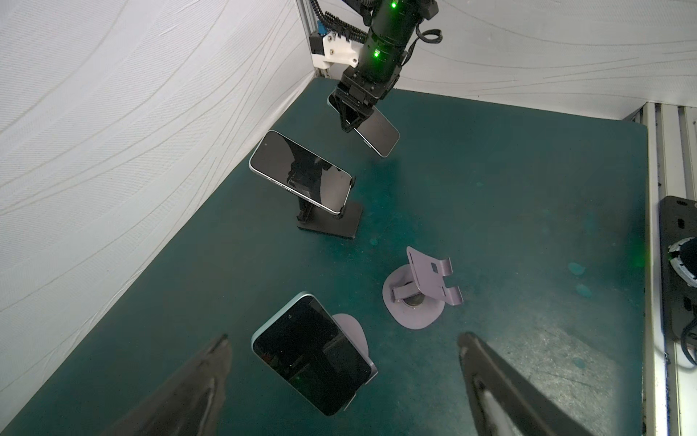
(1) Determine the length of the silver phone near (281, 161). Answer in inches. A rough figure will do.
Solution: At full length, the silver phone near (281, 161) measures close to 6 in.
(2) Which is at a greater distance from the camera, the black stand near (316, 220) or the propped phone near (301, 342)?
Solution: Comparing the black stand near (316, 220) with the propped phone near (301, 342), the object at greater depth is the black stand.
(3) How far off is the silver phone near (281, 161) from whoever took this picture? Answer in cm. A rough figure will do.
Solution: The estimated depth of the silver phone near (281, 161) from the camera is 35 cm.
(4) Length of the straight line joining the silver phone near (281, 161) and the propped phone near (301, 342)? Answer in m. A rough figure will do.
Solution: The propped phone near (301, 342) lies at a distance from the silver phone near (281, 161) of about 0.22 m.
